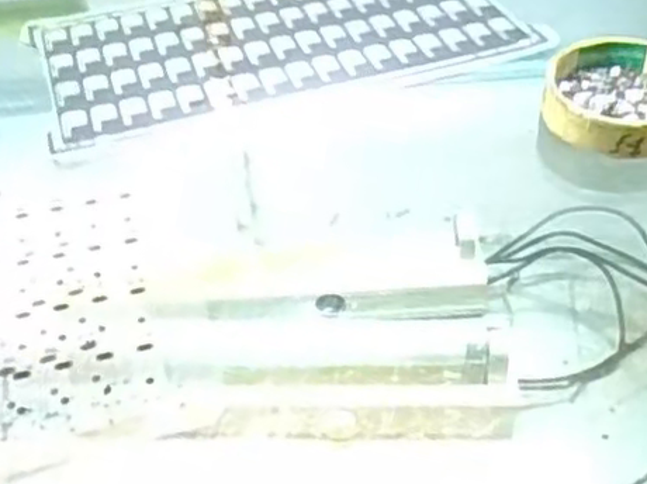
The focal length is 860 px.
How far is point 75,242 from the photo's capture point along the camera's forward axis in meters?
0.412

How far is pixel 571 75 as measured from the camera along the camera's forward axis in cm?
49.1

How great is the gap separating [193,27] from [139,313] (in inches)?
10.13

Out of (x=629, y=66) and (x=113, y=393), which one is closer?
(x=113, y=393)

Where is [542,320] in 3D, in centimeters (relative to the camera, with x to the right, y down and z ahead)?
(15.0, 5.4, 59.3)

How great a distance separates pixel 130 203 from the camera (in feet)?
1.419

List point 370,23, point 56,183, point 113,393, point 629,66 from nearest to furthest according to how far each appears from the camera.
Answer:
point 113,393, point 56,183, point 629,66, point 370,23

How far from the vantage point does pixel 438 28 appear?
554mm

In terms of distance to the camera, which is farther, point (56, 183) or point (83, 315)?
point (56, 183)

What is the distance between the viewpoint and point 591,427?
52.3cm

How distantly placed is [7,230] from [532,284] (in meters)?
0.362

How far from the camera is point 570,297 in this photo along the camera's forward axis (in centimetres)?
60.3

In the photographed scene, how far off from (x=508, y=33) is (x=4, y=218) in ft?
1.049

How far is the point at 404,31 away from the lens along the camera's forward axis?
0.552 m

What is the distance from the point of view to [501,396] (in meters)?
0.495

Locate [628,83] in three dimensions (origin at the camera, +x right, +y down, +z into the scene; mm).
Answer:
(171, -89, 485)

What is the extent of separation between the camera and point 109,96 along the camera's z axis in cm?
50.9

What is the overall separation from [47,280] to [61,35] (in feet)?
0.778

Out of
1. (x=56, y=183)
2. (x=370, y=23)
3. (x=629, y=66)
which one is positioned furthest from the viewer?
(x=370, y=23)

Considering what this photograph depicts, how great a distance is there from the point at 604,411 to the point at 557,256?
0.439 ft

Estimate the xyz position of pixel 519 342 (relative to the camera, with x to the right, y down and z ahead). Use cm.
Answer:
(13.2, 6.8, 57.9)

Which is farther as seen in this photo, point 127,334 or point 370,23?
point 370,23

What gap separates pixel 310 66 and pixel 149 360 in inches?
9.41
